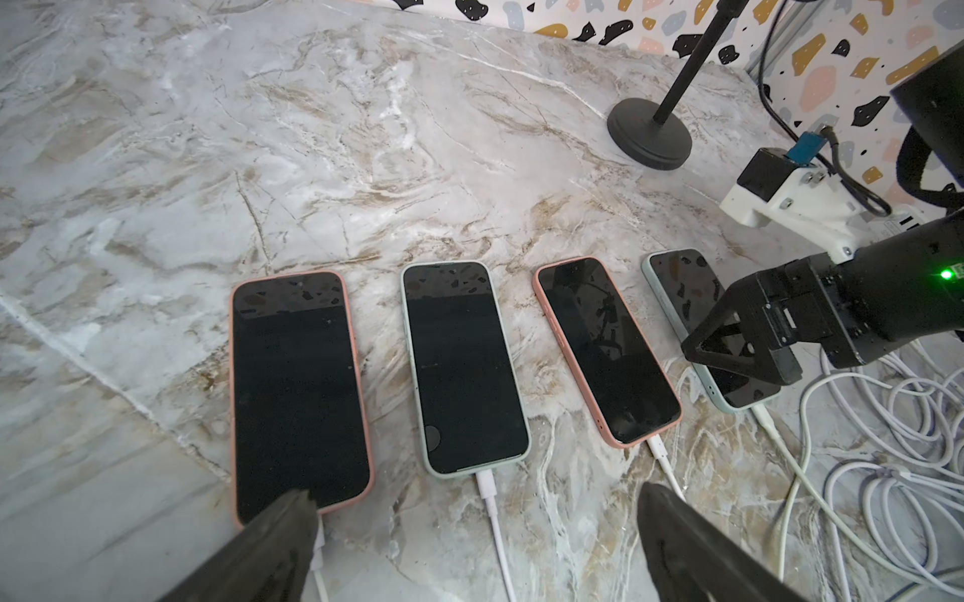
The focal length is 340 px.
Q: I need the length of the mint-cased phone at pixel <463, 365>.
A: 8.1 centimeters
B: 14.6 centimeters
A: B
Q: How do the pink-cased phone at pixel <297, 391> and the mint-cased phone at pixel <463, 365> compare, which is closer to the camera?
A: the mint-cased phone
B: the pink-cased phone
A: B
Q: Could you tell me whether the mint-cased phone at pixel <463, 365> would fit into a gap 20 centimeters wide?
A: Yes
B: No
A: A
Q: Distance between the pink-cased phone at pixel <297, 391> and the mint-cased phone at pixel <463, 365> please
A: 10.6 centimeters
B: 6.2 centimeters
A: A
